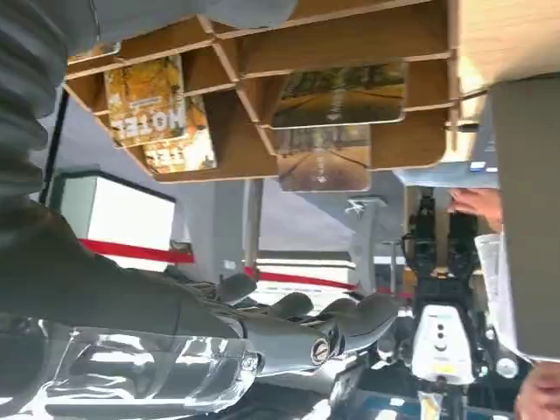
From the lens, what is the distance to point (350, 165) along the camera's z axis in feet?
0.666

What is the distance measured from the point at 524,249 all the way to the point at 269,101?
201 mm

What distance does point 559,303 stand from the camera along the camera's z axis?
226mm

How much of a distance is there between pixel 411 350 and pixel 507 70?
1.794m

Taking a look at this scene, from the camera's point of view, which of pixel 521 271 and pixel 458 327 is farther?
pixel 458 327

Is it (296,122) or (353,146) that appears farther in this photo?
(353,146)

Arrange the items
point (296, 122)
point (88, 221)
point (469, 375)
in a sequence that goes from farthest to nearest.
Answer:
point (88, 221), point (469, 375), point (296, 122)

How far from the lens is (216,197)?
1.388m

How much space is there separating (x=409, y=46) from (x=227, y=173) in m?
0.131

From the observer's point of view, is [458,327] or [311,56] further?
[458,327]

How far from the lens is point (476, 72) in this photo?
0.331 metres

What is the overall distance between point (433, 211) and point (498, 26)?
1.918 m

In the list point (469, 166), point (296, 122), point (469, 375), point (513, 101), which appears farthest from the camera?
point (469, 375)

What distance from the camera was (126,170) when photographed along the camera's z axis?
3.266m

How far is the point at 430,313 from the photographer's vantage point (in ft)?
5.839

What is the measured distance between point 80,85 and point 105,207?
3320 mm

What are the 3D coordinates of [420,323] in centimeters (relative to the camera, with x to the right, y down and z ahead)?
(68.5, 55.3, 180.0)

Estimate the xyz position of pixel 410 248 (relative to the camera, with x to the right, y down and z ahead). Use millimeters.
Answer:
(706, 210, 2001)

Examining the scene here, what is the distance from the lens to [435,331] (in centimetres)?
176.3

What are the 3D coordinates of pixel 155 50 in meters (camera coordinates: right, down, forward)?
(-0.060, -0.077, 0.186)

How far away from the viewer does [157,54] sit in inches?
7.32

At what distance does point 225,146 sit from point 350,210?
355.9cm

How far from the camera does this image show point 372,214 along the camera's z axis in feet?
11.635
